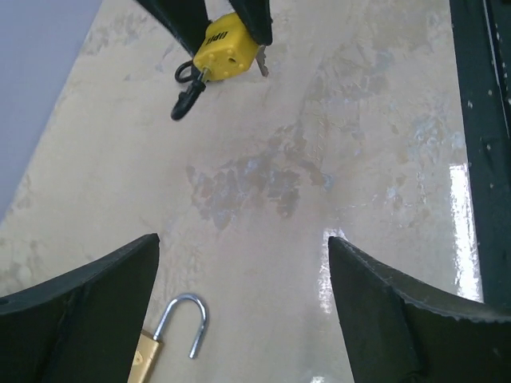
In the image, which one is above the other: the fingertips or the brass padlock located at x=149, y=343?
the fingertips
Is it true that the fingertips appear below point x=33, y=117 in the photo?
yes
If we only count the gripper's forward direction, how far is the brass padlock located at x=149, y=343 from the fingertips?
2.4cm
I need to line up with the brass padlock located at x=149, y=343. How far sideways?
left by 11.4cm
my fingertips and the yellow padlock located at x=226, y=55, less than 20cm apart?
yes
